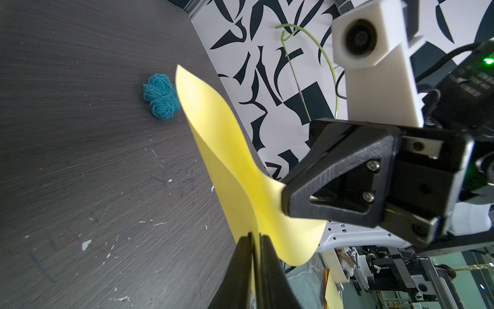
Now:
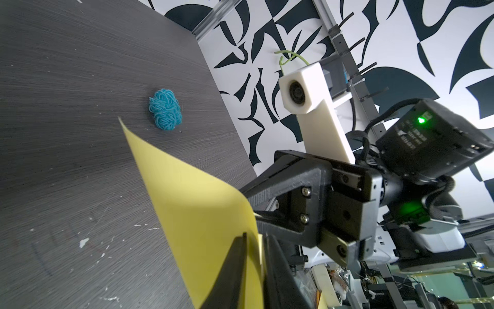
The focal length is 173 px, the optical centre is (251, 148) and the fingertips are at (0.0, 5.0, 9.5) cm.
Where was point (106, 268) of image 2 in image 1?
[113, 269]
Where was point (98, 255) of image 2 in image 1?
[103, 256]
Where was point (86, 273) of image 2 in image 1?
[92, 275]
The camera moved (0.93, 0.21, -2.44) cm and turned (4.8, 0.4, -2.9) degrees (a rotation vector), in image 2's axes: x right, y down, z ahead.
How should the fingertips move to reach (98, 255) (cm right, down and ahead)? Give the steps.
In image 1: (103, 256)
Lens distortion: small
With the camera's turn undone = (103, 256) rotated by (-4.8, -0.4, 2.9) degrees = (86, 270)
Shift in y = 270 − 255 = 15 px
Pixels from centre = 270 − 148 = 122 px
Depth = (focal length × move down − pixels from centre × move ahead) / shift = (173 × 0.21 − 122 × (-2.44)) / 15 = (36.33 − (-297.68)) / 15 = 334.01 / 15 = 22.3 cm
Right of the camera ≈ -19.8 cm
Down from the camera ≈ 12.9 cm
From the fingertips = (right, down, depth) − fingertips = (-19.8, 12.9, 22.3) − (0.0, 5.0, 9.5) = (-19.8, 7.9, 12.8) cm
Would the fingertips close on that exact spot? no
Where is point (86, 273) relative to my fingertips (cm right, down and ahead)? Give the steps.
In image 1: (92, 275)
Lens distortion: small
With the camera's turn undone = (92, 275) rotated by (-4.8, -0.4, 2.9) degrees = (72, 291)
Shift in y = 291 − 273 = 18 px
Pixels from centre = 291 − 148 = 143 px
Depth = (focal length × move down − pixels from centre × move ahead) / shift = (173 × 0.21 − 143 × (-2.44)) / 18 = (36.33 − (-348.92)) / 18 = 385.25 / 18 = 21.4 cm
Right of the camera ≈ -20.5 cm
Down from the camera ≈ 14.5 cm
From the fingertips = (right, down, depth) − fingertips = (-20.5, 14.5, 21.4) − (0.0, 5.0, 9.5) = (-20.5, 9.5, 11.9) cm
Would the fingertips close on that exact spot? no
